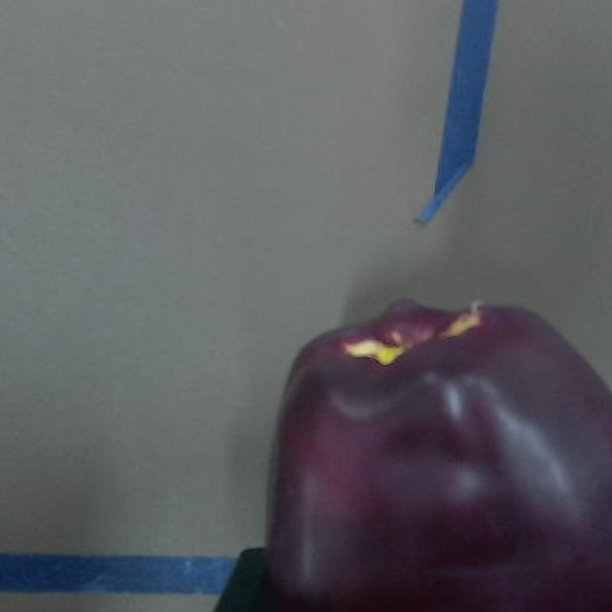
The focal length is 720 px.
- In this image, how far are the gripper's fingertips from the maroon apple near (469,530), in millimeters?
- 21 millimeters in a straight line.
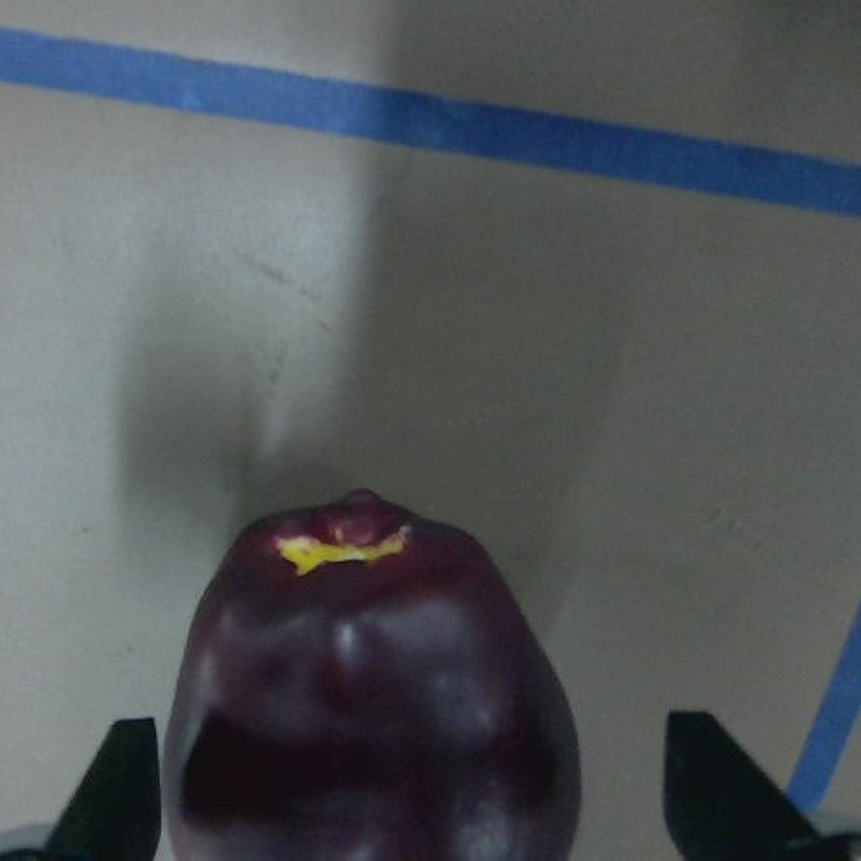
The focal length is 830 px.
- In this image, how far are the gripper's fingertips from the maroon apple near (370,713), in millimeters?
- 20 millimeters in a straight line.
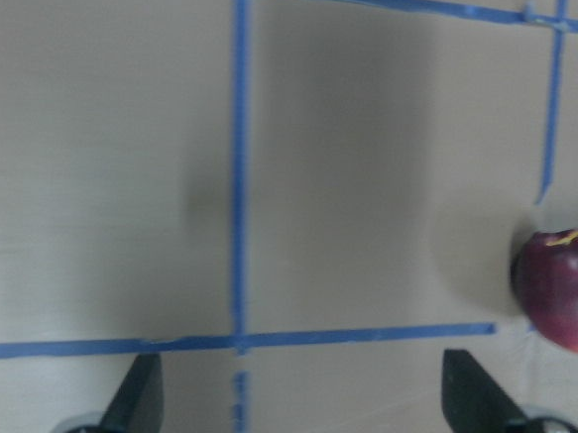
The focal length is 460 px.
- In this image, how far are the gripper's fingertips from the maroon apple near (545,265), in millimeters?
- 257 millimeters in a straight line.
